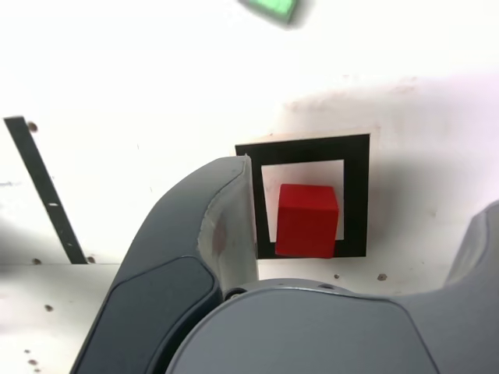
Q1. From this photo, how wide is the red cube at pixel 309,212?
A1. Approx. 3.9 cm

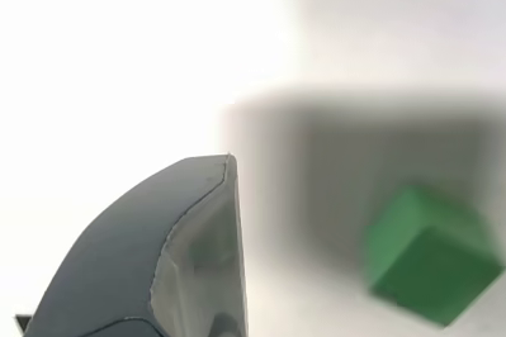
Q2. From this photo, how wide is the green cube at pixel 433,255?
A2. Approx. 5.1 cm

